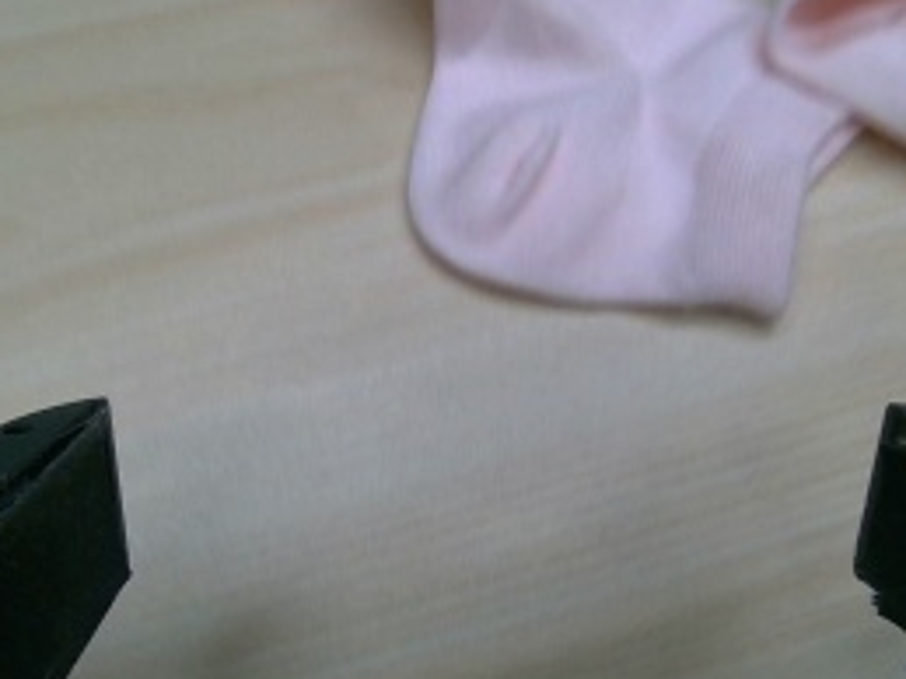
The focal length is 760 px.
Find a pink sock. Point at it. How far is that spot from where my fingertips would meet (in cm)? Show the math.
Where the fingertips would meet: at (484, 439), depth: about 11.4 cm
Pink sock: at (624, 152), depth: about 15.3 cm
Ahead = object depth - fingertip depth = 15.3 - 11.4 = 3.9 cm
Right of the fingertips: about 3.2 cm
Down from the fingertips: about -5.5 cm
Distance = sqrt(ahead^2 + right^2 + down^2) = sqrt(3.9^2 + 3.2^2 + (-5.5)^2) = 7.5 cm
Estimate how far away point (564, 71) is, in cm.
16.3
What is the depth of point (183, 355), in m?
0.139
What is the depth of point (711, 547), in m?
0.123
